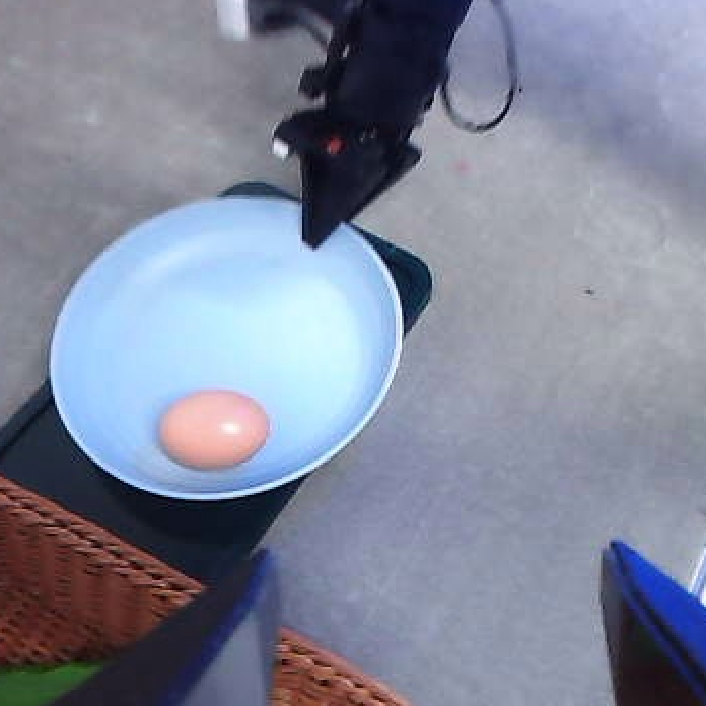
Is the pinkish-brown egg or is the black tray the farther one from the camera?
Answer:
black tray
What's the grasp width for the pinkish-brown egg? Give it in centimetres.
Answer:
5.9
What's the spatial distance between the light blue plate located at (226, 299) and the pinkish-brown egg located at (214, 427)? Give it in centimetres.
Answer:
11.7
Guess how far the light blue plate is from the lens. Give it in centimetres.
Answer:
59.2
